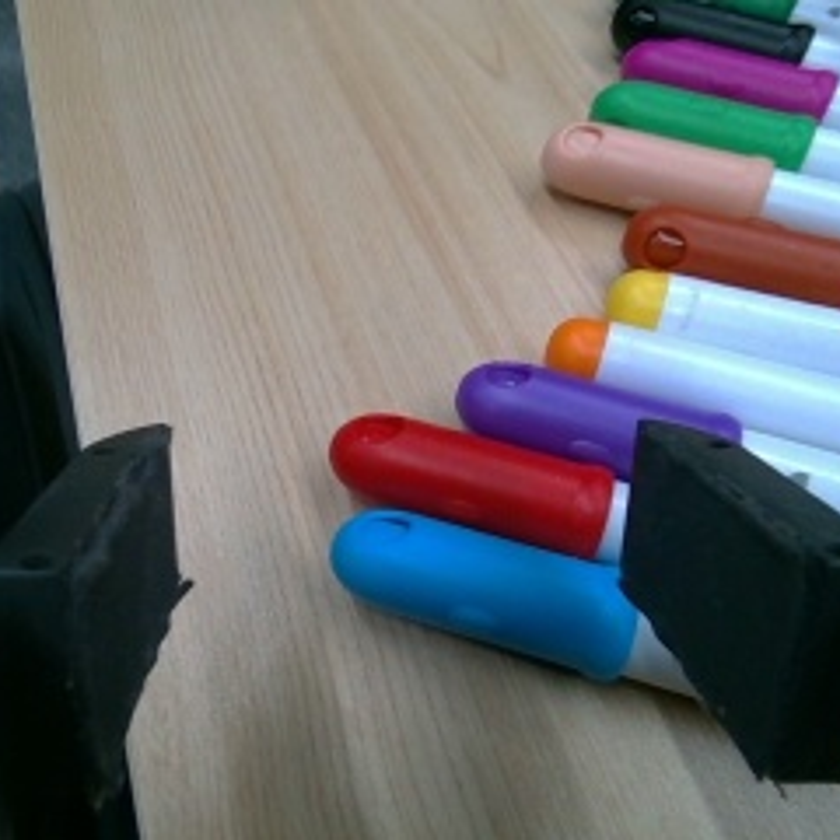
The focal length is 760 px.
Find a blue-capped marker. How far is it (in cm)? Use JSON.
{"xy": [477, 586], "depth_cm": 11.9}
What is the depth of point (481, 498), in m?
0.126
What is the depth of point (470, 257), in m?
0.171
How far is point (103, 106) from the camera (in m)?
0.207
